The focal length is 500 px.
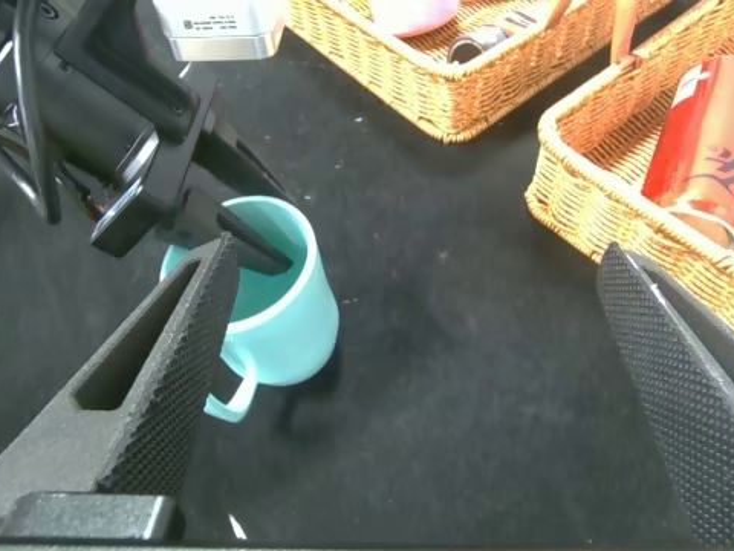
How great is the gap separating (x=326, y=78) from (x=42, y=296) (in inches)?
11.79

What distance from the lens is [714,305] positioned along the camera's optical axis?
264mm

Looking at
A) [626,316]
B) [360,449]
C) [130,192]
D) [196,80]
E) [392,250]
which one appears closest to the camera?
[626,316]

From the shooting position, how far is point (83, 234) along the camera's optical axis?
0.402 metres

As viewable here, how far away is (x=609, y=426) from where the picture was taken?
26.5 centimetres

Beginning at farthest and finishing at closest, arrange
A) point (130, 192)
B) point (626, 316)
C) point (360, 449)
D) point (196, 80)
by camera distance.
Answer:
point (360, 449) → point (196, 80) → point (130, 192) → point (626, 316)

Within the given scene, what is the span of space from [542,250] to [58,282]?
0.355 m

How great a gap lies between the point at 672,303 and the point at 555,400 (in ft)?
0.669

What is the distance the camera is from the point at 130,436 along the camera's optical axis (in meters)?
0.076

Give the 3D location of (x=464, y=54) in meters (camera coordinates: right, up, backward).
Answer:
(0.075, 0.171, -0.382)

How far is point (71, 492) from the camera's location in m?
0.067

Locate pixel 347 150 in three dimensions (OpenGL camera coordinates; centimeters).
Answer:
(-1.5, 10.2, -41.0)

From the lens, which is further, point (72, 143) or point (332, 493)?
point (332, 493)

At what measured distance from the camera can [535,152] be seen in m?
0.378

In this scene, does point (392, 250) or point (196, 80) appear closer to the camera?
point (196, 80)

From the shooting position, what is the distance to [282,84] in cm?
47.3

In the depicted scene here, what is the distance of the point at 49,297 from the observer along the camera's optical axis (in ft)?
1.226

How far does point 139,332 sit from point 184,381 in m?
0.013

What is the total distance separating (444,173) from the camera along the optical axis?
1.247 ft

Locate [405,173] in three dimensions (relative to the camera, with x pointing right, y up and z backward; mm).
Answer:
(31, 79, -386)

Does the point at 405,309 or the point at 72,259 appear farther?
the point at 72,259

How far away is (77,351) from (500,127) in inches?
14.00
